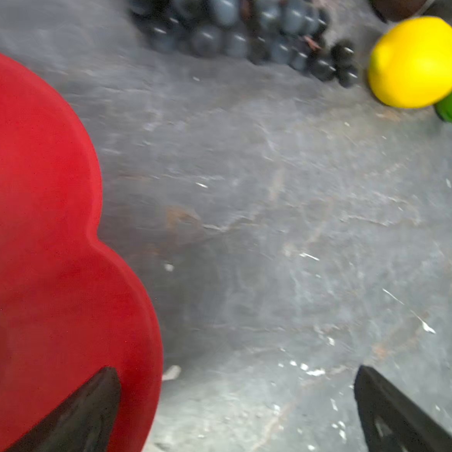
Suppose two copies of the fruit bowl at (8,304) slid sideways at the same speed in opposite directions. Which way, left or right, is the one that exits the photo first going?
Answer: Left
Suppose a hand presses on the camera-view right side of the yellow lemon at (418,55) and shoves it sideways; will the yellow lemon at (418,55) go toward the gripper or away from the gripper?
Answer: Toward the gripper
